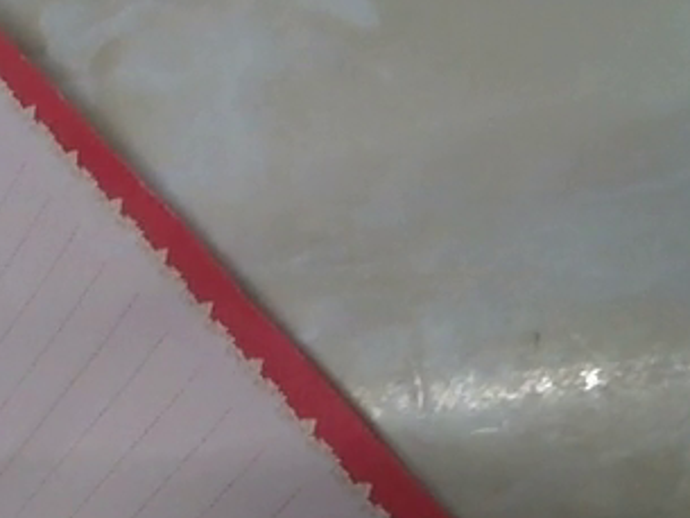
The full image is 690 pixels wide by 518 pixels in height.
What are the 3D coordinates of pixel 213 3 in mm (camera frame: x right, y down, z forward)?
(-23, -44, 156)

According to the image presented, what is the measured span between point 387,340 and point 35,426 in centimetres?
7.6

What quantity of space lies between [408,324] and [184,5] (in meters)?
0.070

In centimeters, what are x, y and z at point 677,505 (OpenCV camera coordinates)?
(4.4, 3.3, 12.1)

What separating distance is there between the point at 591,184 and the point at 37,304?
0.343 ft

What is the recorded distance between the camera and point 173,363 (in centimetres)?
15.5

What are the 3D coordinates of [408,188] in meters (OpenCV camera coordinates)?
(0.009, -0.011, 0.140)

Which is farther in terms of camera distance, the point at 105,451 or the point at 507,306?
the point at 105,451

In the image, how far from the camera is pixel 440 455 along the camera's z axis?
135 millimetres

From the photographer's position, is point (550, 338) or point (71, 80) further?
point (71, 80)

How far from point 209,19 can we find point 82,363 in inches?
2.64

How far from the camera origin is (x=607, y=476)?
0.411 ft

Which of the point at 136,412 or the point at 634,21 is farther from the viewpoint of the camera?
the point at 136,412

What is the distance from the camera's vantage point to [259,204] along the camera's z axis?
0.150 m

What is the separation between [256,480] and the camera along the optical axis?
0.147 meters

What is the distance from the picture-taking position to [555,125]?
0.131 meters

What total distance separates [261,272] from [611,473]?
6.3 centimetres

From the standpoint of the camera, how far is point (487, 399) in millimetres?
133

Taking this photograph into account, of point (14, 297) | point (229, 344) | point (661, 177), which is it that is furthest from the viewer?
point (14, 297)

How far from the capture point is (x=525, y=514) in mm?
129

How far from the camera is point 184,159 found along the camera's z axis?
0.157m

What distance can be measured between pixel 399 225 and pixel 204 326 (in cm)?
3.9

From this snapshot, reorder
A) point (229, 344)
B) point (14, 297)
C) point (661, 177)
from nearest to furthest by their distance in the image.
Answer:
point (661, 177) < point (229, 344) < point (14, 297)
